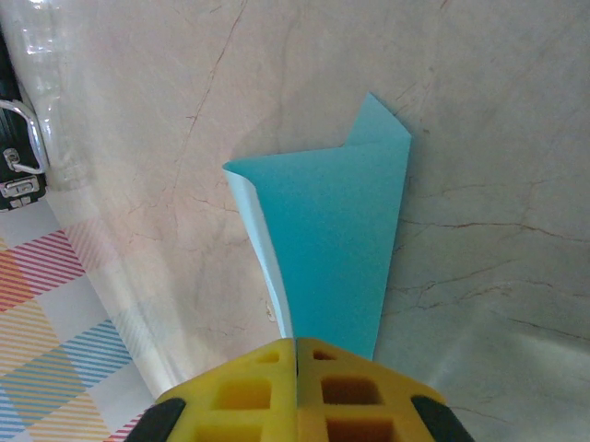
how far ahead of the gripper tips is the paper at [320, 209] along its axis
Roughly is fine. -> 3 cm
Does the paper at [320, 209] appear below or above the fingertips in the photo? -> above
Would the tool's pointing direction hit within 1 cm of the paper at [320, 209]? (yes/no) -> no
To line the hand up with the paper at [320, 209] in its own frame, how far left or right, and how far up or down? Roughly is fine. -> 1 cm to the right / 3 cm up
